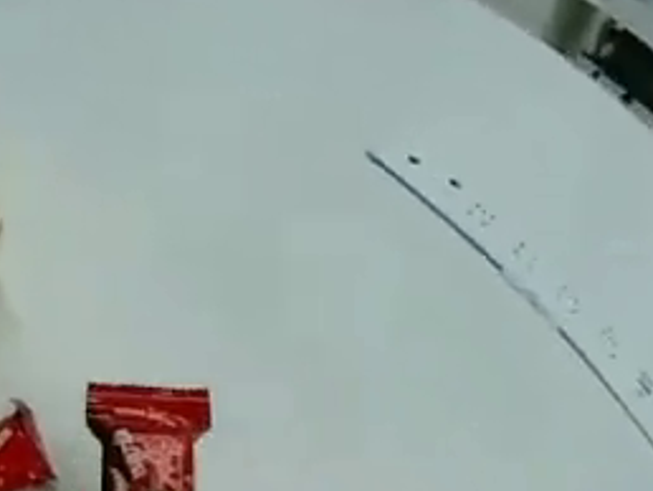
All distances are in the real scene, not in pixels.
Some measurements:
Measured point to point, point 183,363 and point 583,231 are 34.9cm apart.
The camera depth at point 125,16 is 45.0cm.
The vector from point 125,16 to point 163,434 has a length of 43.3cm.
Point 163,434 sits 14.2cm from the camera.
